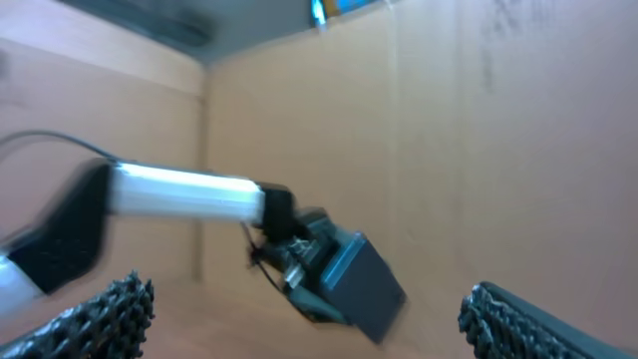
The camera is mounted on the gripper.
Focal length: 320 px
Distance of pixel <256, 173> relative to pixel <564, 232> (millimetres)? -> It comes to 738 millimetres.
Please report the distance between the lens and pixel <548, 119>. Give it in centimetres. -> 53.6 centimetres.
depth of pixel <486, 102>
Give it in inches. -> Roughly 23.4 inches from the viewpoint.
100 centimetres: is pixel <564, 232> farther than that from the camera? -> No
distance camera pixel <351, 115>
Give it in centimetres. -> Maybe 77.4 centimetres.
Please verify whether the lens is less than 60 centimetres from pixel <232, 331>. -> No
